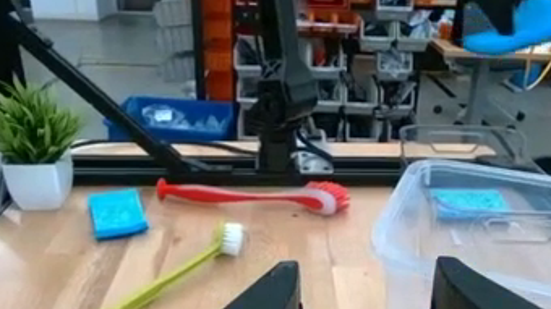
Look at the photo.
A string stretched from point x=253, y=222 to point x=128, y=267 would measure 16.7 centimeters.
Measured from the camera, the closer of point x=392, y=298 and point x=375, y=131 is point x=392, y=298.
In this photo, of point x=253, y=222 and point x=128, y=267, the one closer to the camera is point x=128, y=267.
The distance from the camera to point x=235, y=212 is 70.2 centimeters.
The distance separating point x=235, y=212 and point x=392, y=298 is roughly 37.3 centimeters.
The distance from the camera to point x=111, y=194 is 71.4 centimeters.
